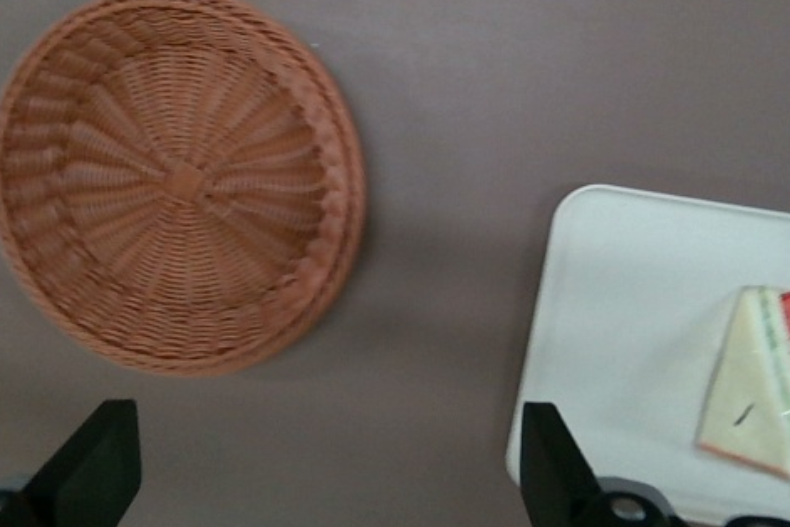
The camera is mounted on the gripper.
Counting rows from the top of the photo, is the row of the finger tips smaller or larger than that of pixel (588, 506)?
smaller
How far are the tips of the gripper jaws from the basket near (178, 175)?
40 centimeters
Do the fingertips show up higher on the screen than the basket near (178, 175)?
no
